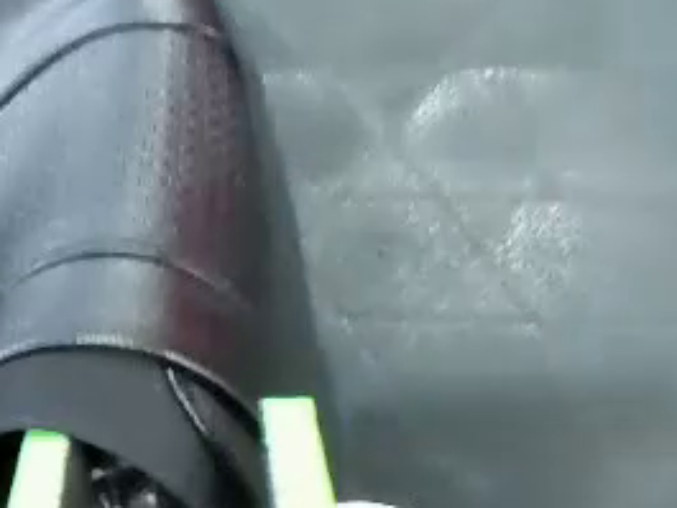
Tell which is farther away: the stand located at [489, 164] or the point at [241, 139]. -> The stand located at [489, 164] is the more distant one.
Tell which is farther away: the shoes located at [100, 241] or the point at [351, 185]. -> The point at [351, 185] is the more distant one.
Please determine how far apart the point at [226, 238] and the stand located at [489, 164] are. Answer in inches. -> Approximately 3.6 inches.
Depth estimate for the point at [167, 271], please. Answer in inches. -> About 6.3 inches.
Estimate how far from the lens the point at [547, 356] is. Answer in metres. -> It's roughly 0.240 metres from the lens.
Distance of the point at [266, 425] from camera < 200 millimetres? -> yes
